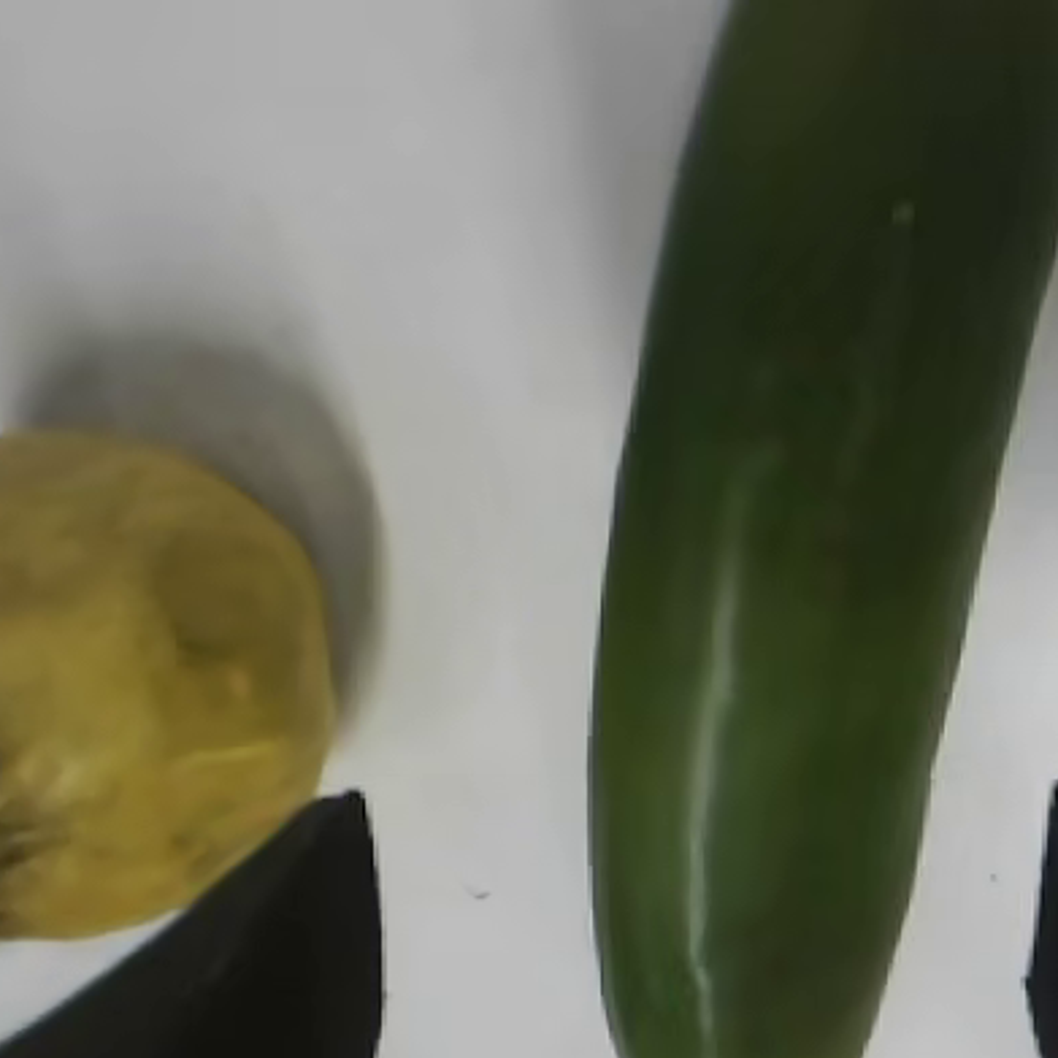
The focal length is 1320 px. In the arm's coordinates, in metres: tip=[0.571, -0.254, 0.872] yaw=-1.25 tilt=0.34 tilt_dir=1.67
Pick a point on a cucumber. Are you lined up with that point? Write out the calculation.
Cucumber: at (821, 545)
Where the gripper would land: (807, 704)
Offset right in the picture: about 0.001 m
Offset up in the picture: about 0.020 m
Picture right, in the arm's axes = (cos(yaw), sin(yaw)) = (cos(-1.25), sin(-1.25)) = (0.315, -0.949)
Picture up, in the arm's axes = (-sin(yaw), cos(yaw)) = (0.949, 0.315)
Move = offset right * picture right + offset up * picture up = 0.001 * (0.315, -0.949) + 0.020 * (0.949, 0.315) = (0.019, 0.005) m
Goal = tip + move = (0.571, -0.254) + (0.019, 0.005) = (0.590, -0.249) m
Distance to move = sqrt(0.019^2 + 0.005^2) = 0.01965 m
Lined up (within 0.02 m)? 0.01965 < 0.02, so yes
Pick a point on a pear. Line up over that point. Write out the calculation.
Pear: at (63, 694)
Where the gripper would land: (807, 704)
Offset right in the picture: about -0.093 m
Offset up in the picture: about -0.004 m
Picture right, in the arm's axes = (cos(yaw), sin(yaw)) = (cos(-1.25), sin(-1.25)) = (0.315, -0.949)
Picture up, in the arm's axes = (-sin(yaw), cos(yaw)) = (0.949, 0.315)
Move = offset right * picture right + offset up * picture up = -0.093 * (0.315, -0.949) + (-0.004) * (0.949, 0.315) = (-0.033, 0.087) m
Goal = tip + move = (0.571, -0.254) + (-0.033, 0.087) = (0.538, -0.167) m
Distance to move = sqrt((-0.033)^2 + 0.087^2) = 0.093 m
Lined up to begin with (within 0.02 m)? 0.093 >= 0.02, so no
